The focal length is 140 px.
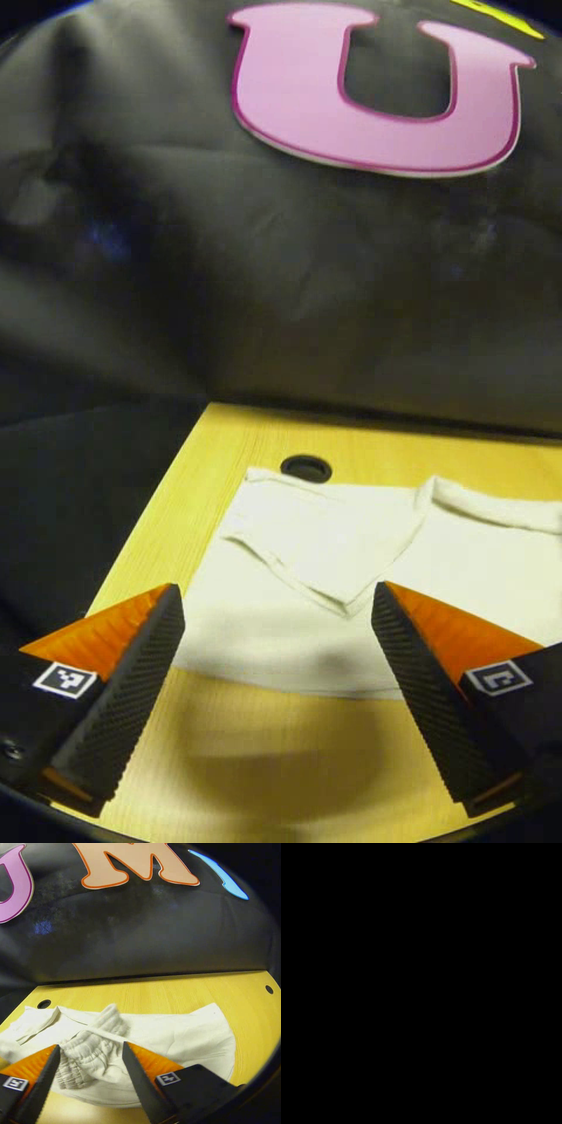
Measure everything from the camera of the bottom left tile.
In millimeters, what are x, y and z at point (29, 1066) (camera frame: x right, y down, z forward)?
(-78, 77, 61)

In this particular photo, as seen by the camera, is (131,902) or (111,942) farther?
(111,942)

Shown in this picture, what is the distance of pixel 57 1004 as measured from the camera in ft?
1.134

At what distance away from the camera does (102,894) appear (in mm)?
246

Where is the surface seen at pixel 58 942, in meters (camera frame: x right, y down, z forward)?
(-0.208, -0.130, 0.303)

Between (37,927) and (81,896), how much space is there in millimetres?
154

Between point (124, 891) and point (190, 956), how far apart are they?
0.260 meters

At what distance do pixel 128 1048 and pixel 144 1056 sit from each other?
0.024m

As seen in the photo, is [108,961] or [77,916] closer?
[77,916]

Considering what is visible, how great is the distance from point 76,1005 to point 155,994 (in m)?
0.217

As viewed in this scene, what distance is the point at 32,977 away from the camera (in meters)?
0.375

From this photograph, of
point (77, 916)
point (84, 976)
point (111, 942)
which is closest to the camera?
point (77, 916)

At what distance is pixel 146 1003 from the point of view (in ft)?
1.109

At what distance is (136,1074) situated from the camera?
9.1 centimetres

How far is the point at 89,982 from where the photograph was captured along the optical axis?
444 millimetres

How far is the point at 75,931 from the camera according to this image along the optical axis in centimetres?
29.4

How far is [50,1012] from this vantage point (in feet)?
0.934

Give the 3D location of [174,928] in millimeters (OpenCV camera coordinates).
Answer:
(100, -156, 326)

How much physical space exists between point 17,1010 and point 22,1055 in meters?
0.251

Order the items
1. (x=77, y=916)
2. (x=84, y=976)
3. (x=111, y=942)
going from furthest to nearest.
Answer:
(x=84, y=976)
(x=111, y=942)
(x=77, y=916)

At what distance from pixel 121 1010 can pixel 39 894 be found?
393 millimetres

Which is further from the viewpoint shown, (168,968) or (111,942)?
(168,968)

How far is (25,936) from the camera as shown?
0.258 m
